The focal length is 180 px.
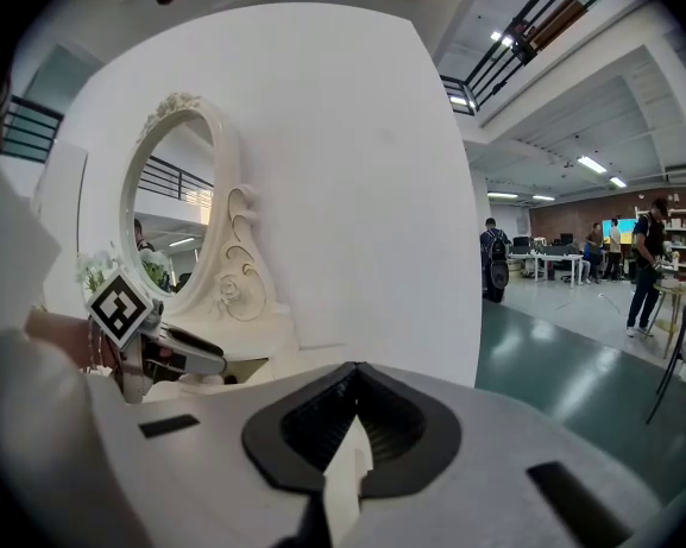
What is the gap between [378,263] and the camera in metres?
0.427

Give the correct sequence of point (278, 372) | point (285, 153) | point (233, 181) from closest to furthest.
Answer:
point (278, 372)
point (233, 181)
point (285, 153)

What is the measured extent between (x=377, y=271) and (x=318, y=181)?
26.5cm

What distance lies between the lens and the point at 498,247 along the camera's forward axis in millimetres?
2542

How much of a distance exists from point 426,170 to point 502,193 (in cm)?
522.1

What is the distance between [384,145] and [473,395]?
51.8cm

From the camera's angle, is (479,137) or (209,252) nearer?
(209,252)

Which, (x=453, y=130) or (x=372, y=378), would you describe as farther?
(x=453, y=130)

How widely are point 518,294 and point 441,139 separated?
3968mm

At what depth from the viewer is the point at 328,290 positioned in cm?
43.3

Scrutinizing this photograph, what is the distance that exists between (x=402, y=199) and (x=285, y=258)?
323 mm

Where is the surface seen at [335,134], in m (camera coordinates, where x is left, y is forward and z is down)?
(0.023, 0.395, -0.358)

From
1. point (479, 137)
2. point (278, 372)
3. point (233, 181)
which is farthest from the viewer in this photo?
point (479, 137)

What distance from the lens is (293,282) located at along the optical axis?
0.433 meters

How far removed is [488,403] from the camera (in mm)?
49

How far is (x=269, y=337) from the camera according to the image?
35.0 centimetres

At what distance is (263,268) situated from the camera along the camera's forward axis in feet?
1.290

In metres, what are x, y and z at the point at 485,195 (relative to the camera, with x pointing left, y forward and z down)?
(-3.076, 3.041, -1.734)

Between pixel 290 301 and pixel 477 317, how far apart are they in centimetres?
52.9

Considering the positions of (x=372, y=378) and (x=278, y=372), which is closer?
(x=372, y=378)

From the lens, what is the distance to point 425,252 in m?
0.424

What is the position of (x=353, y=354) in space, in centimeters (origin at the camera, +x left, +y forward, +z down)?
(-2.6, 44.3, 21.2)

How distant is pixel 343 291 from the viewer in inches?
17.04
